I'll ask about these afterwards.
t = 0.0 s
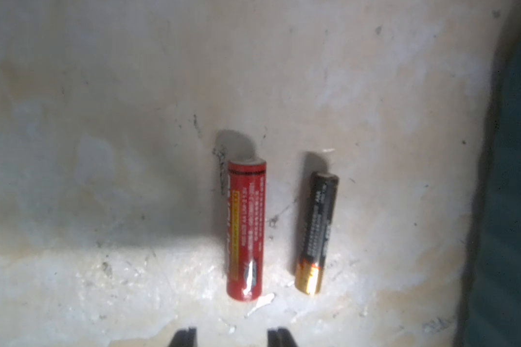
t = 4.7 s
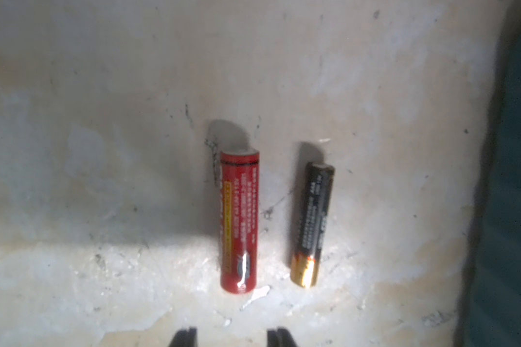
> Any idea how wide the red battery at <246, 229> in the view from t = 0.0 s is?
1.2cm
